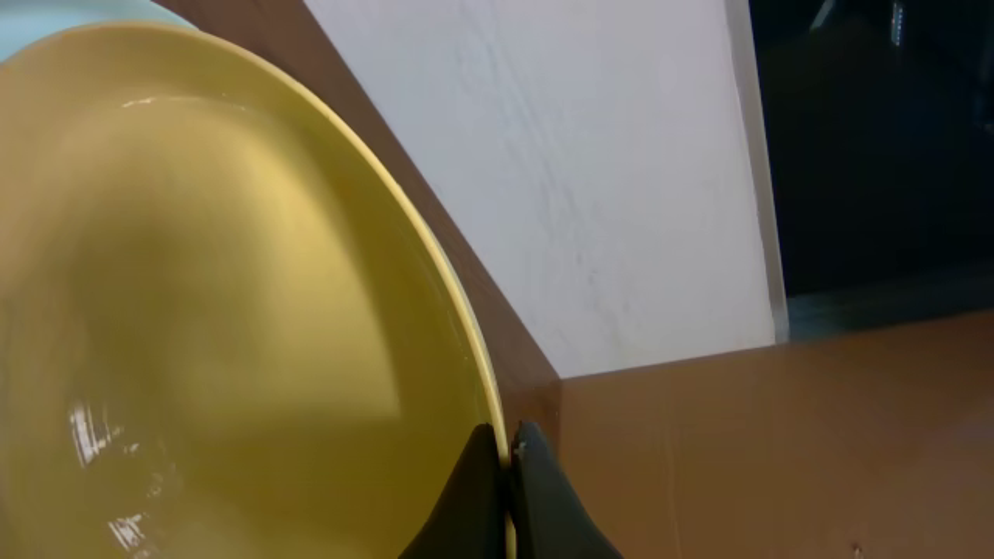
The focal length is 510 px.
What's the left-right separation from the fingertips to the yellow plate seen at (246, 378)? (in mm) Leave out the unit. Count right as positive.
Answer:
-64
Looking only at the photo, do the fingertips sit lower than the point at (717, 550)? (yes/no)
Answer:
No.
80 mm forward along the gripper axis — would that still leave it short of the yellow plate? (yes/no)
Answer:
No.
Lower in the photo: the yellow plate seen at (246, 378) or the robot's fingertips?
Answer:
The robot's fingertips.
